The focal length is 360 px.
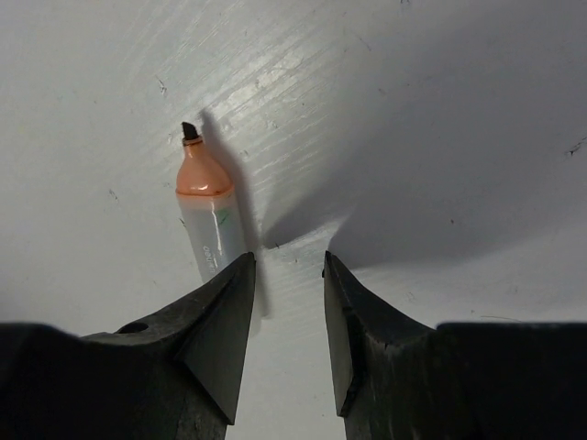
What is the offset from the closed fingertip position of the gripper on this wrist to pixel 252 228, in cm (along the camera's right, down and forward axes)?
(-1.5, -1.4, 0.4)

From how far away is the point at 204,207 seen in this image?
0.138m

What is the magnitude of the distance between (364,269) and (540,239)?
0.209ft

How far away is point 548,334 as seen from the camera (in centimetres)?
3.3

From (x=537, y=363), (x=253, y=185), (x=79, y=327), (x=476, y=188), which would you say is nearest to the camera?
(x=537, y=363)

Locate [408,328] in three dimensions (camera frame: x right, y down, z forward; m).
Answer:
(0.022, 0.023, 0.074)

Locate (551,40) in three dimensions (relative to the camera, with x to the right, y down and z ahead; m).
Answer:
(0.066, -0.047, 0.094)

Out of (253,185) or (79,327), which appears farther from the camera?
(79,327)

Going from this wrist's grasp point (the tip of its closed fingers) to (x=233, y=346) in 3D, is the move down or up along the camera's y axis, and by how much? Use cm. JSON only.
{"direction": "down", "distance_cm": 2.0}

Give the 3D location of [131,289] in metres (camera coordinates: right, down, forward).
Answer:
(-0.094, 0.039, 0.199)

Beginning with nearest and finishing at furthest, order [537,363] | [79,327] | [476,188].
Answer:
[537,363] → [476,188] → [79,327]

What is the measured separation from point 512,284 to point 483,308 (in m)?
0.016

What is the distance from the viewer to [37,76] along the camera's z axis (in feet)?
0.466

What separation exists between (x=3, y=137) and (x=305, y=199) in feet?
0.476

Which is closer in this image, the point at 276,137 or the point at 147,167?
the point at 276,137

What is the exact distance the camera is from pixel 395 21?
0.331 feet

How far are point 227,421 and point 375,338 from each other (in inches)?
2.45

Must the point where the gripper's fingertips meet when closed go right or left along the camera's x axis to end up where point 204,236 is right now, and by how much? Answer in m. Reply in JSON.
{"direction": "left", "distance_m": 0.034}

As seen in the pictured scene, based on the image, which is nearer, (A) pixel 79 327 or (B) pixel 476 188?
(B) pixel 476 188

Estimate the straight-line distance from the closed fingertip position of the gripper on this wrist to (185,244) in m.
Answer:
0.053

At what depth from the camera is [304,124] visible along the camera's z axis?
123 mm

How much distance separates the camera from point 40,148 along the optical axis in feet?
0.530

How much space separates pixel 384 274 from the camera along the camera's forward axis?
0.148 metres

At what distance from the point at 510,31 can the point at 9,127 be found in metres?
0.198

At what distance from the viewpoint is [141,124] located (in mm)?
141

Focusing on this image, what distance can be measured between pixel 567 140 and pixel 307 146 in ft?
0.260

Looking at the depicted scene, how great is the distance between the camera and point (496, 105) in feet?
0.344
